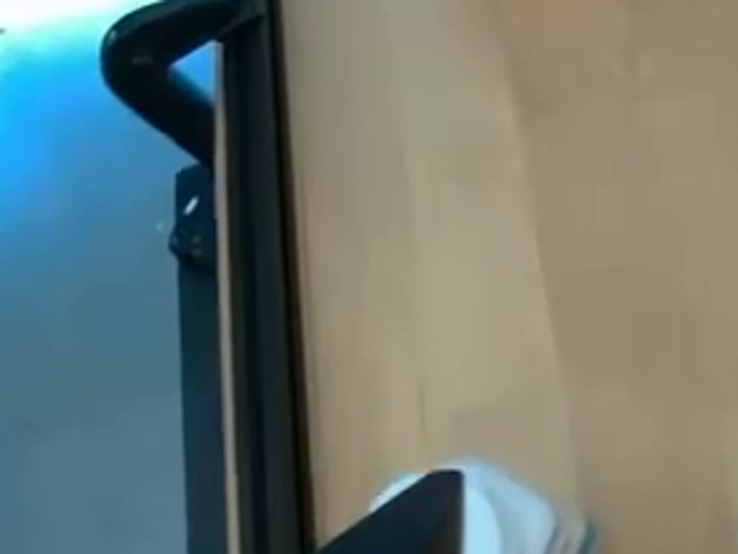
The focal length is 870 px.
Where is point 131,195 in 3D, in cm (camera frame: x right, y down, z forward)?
(-40.4, -13.7, 163.4)

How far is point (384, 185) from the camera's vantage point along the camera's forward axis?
34.9cm

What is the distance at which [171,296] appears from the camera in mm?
1508

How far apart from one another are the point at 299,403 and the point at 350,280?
51 mm

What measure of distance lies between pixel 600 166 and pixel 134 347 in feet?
4.24

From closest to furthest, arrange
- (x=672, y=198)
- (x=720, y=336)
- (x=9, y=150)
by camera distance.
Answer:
(x=720, y=336), (x=672, y=198), (x=9, y=150)

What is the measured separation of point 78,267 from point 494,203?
4.630 ft

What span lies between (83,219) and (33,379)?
29.5cm

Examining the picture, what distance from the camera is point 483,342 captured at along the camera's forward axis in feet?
1.00

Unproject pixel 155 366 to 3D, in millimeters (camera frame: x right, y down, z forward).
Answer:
(-336, 148, 1470)

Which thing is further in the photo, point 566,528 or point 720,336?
point 720,336

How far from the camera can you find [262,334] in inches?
13.21

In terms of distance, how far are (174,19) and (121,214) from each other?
4.230 ft

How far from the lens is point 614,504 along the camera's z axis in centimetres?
26.4

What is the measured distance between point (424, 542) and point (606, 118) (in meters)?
0.26

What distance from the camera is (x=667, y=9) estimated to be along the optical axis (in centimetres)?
32.0

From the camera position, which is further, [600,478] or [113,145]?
[113,145]

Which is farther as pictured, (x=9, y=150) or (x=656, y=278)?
(x=9, y=150)

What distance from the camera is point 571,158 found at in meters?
0.32

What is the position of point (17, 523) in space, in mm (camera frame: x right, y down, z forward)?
(-559, 402, 1480)

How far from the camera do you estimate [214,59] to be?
39.3 centimetres

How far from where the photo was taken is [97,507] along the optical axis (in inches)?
55.92

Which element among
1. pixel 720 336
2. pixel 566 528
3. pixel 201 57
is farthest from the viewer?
pixel 201 57
